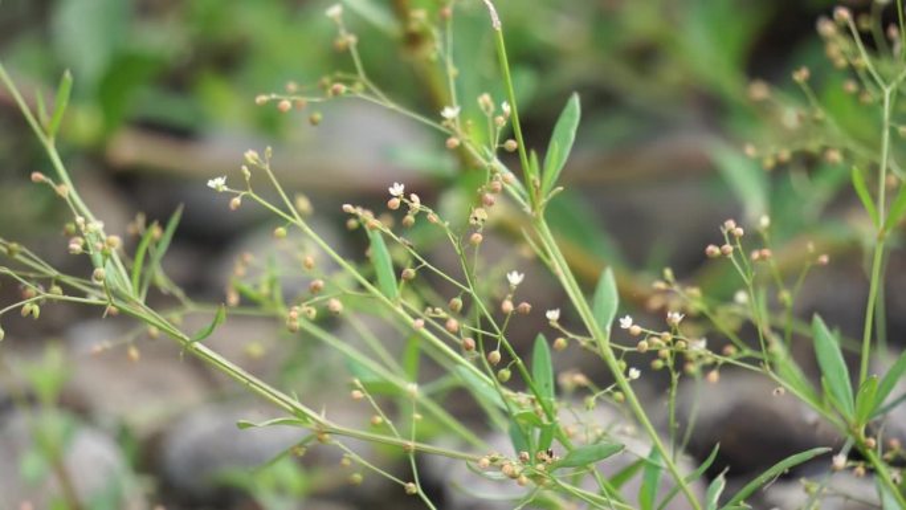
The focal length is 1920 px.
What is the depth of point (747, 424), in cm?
49.8
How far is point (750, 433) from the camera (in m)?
0.496
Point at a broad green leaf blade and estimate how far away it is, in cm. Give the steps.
Pixel: (774, 474)
Edges: (723, 505), (829, 448)
Size in the image = sqrt((829 - 723)^2 + (505 - 448)^2) = 120 px
Actual size: about 2.3 cm
Depth = focal length * actual size / size in the image = 1920 * 2.3 / 120 = 36.8 cm
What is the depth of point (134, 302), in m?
0.381
